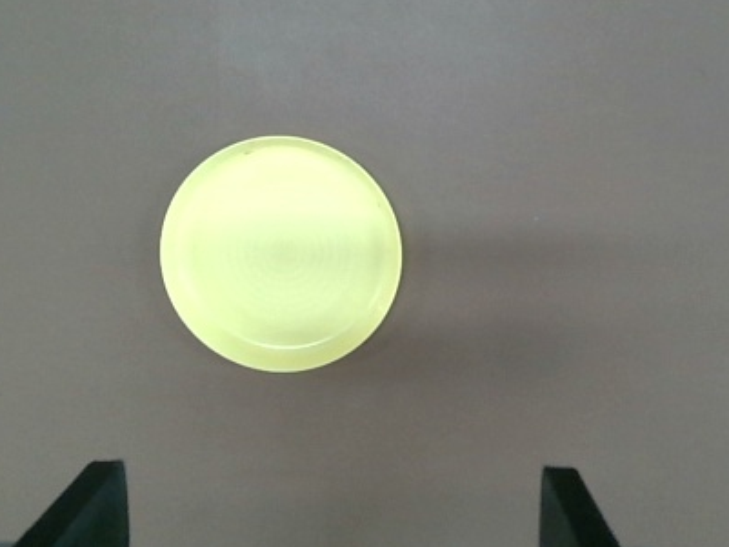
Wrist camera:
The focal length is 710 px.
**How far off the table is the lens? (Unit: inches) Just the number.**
21.6

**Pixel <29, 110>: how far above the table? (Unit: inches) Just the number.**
0.0

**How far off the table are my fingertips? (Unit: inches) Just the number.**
15.6

